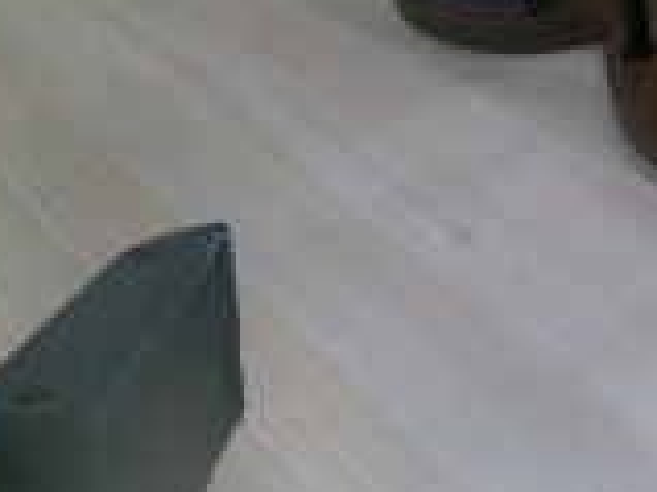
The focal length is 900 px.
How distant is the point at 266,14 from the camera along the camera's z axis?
305 millimetres

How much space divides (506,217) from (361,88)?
0.07 m

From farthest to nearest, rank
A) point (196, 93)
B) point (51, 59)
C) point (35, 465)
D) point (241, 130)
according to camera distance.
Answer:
point (51, 59) > point (196, 93) > point (241, 130) > point (35, 465)

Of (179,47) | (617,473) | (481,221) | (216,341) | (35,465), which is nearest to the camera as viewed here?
(35,465)

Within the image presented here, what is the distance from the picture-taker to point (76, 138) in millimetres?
289

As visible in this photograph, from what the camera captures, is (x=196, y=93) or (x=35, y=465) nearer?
(x=35, y=465)

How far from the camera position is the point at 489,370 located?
181 mm

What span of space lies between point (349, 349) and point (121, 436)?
0.14 meters

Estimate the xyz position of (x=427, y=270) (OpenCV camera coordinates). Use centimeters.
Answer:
(2.3, 0.6, 20.5)

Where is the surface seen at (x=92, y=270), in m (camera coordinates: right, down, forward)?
(-0.059, 0.006, 0.244)

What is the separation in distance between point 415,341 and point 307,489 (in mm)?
38

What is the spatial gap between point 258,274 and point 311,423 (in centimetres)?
4.7

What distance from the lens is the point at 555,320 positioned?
0.603 ft

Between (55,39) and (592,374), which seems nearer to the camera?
(592,374)

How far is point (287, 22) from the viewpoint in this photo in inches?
11.71

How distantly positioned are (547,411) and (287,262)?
0.257 ft

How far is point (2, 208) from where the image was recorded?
27.5 centimetres

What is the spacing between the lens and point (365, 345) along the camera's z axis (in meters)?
0.20

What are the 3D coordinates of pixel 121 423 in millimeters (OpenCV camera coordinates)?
(-14, 12, 64)

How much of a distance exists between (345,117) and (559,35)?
0.210ft

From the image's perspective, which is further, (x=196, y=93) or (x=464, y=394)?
(x=196, y=93)

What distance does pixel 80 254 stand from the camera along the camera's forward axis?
25.0 cm

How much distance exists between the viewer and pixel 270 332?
20.9 centimetres
